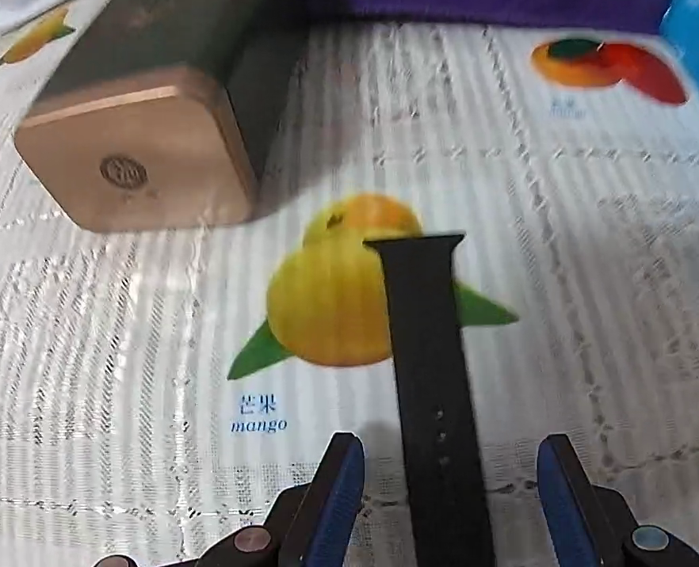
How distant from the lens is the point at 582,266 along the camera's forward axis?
0.148 metres

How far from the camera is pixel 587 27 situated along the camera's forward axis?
211 millimetres

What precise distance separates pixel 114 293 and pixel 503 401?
0.454 feet

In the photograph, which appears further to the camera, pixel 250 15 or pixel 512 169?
pixel 512 169

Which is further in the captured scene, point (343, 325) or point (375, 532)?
point (343, 325)

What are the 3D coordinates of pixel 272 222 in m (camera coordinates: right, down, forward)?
(-0.028, -0.021, 0.170)

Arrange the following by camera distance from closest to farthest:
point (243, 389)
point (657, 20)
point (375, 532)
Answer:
point (375, 532)
point (243, 389)
point (657, 20)

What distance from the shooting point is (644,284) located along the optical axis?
142 mm

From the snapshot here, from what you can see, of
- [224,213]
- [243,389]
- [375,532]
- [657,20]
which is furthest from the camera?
[657,20]

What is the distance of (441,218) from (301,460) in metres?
0.090

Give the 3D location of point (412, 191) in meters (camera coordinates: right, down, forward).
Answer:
(0.022, -0.033, 0.170)

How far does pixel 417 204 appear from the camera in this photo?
167 mm

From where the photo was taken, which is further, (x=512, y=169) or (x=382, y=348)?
(x=512, y=169)

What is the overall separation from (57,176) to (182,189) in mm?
50

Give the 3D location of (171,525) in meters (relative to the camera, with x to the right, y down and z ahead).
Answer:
(-0.055, 0.068, 0.123)

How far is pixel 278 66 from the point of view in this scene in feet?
0.594

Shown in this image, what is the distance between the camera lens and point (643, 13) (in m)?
0.201

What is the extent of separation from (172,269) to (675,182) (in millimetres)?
196

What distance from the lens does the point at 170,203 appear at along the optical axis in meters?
0.161

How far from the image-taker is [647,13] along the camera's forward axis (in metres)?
0.201

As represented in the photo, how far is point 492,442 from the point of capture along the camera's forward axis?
4.91 inches

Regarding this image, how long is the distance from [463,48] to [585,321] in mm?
145

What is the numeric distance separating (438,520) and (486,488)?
0.016m
